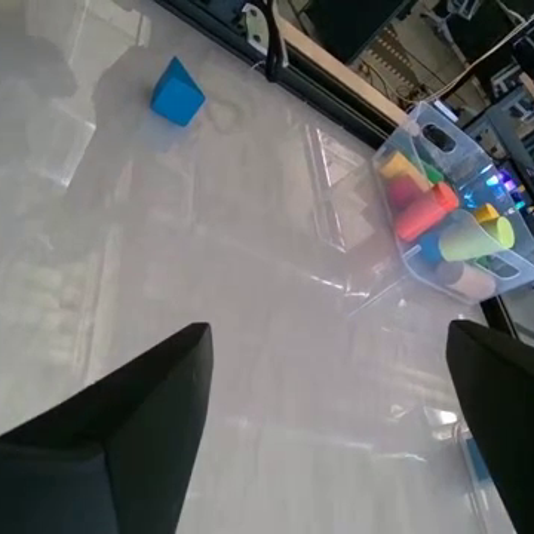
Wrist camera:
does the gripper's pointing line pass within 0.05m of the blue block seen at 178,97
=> no
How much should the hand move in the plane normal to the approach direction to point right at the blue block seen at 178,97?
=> left 0.085m and up 0.048m
